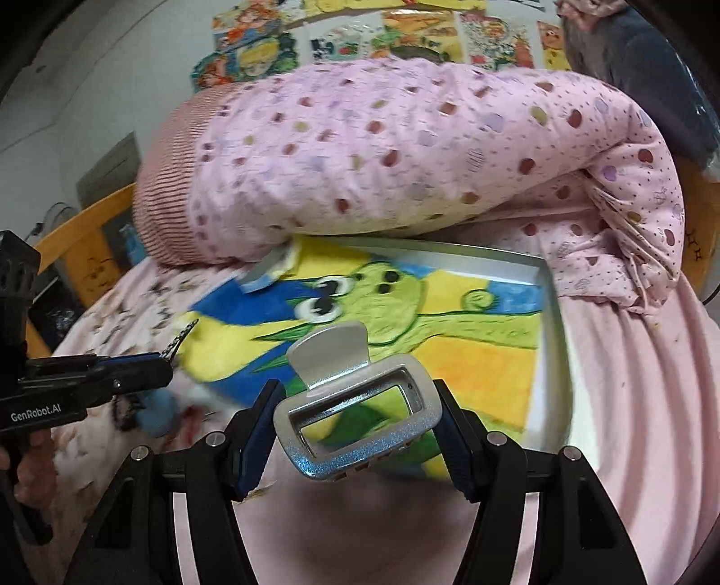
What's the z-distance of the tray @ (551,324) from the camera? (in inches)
8.2 inches
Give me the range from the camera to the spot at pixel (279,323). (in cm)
30.4 centimetres
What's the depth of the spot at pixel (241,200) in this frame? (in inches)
11.7 inches
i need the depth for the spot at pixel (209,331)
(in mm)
286 millimetres
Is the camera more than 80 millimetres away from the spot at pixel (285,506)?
Yes
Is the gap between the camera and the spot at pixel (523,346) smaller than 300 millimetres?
Yes
